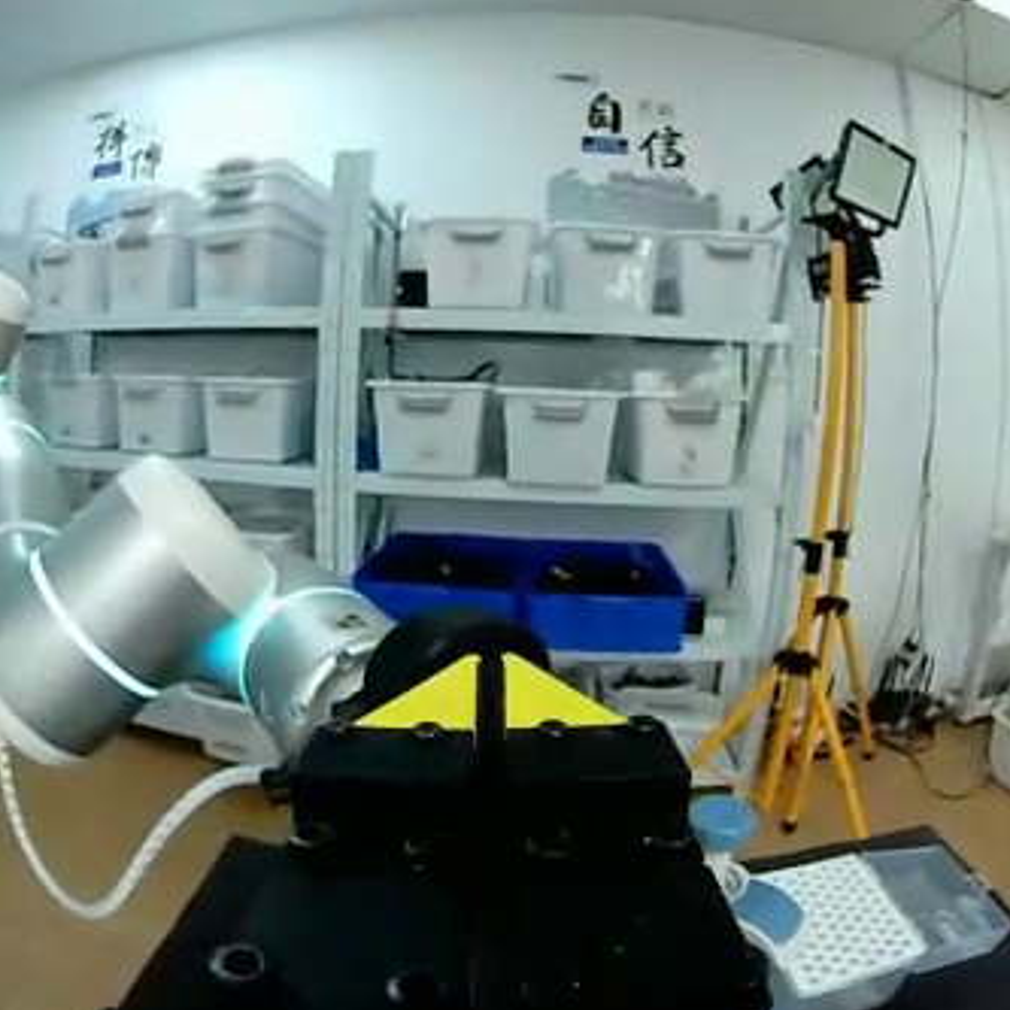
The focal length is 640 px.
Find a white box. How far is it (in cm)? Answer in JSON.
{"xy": [426, 420], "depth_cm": 153.2}
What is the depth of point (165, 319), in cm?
161.6
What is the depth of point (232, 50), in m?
2.10
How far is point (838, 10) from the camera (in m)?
1.71
